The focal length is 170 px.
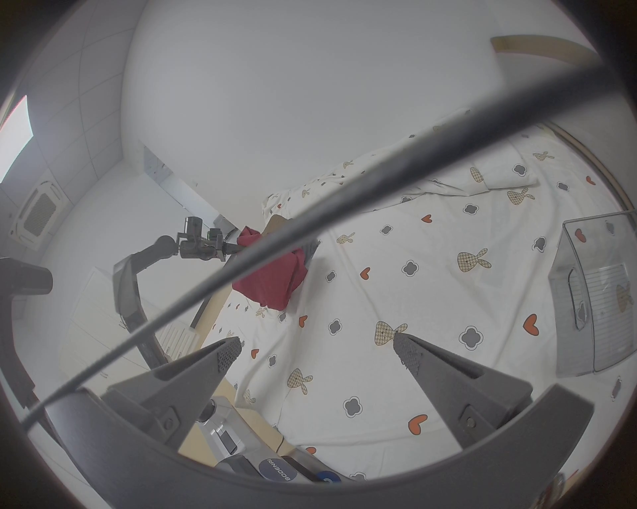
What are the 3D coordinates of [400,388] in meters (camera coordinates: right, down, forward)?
(0.166, 0.270, 0.271)

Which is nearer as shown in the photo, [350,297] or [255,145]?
[350,297]

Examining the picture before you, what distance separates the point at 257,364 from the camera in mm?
550

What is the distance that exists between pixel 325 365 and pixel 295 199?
1.060m

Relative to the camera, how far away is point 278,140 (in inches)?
44.36

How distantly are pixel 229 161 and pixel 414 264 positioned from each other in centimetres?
173.5

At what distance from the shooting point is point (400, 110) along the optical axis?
0.728 metres

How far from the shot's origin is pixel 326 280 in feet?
2.042

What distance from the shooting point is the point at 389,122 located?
0.805 meters

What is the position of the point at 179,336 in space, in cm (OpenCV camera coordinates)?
(-197.0, 117.1, 190.0)

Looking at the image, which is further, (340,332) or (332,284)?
(332,284)

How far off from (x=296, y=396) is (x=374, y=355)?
250 mm

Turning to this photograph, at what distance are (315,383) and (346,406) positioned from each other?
0.110 m

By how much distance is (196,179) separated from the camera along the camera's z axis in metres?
1.731

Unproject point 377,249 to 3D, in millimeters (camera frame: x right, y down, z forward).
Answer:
(196, -18, 553)

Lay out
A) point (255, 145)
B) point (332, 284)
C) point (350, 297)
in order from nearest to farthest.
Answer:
1. point (350, 297)
2. point (332, 284)
3. point (255, 145)

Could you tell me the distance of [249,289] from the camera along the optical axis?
0.632 meters

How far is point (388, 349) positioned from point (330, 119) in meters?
1.206

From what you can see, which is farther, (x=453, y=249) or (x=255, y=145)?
(x=255, y=145)

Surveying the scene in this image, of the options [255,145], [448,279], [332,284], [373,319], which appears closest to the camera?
[448,279]

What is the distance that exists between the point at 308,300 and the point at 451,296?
17.71 inches

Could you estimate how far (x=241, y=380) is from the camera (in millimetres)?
529

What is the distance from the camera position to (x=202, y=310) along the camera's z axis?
8.640 ft
